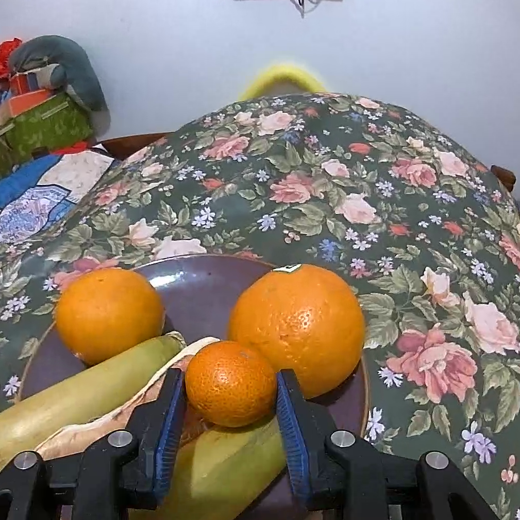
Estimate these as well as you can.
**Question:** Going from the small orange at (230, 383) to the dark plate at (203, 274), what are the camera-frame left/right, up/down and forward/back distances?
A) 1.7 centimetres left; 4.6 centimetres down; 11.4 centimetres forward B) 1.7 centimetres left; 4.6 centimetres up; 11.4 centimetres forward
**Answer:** B)

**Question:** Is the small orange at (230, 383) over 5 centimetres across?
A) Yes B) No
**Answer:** B)

